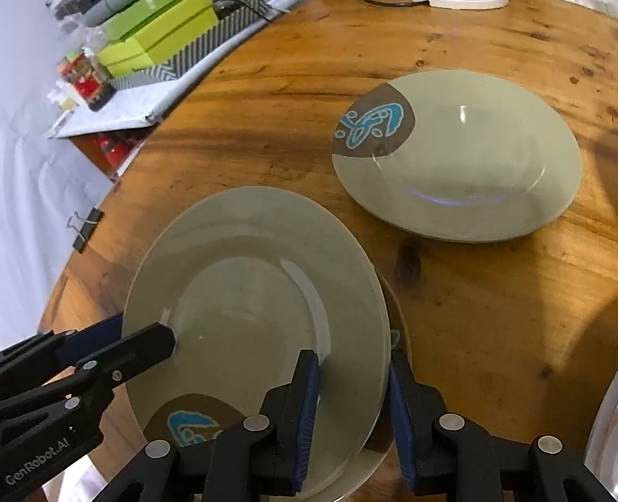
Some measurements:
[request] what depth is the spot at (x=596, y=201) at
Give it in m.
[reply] It's 0.135 m away.
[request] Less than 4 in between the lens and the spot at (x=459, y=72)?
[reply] no
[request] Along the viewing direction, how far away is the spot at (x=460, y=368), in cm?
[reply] Somewhere near 12.6 cm.
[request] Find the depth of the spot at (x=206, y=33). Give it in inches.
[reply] That's 16.4 in.
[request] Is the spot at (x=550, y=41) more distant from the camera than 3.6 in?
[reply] yes
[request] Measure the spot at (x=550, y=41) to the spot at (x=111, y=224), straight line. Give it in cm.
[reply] I get 48.9 cm.
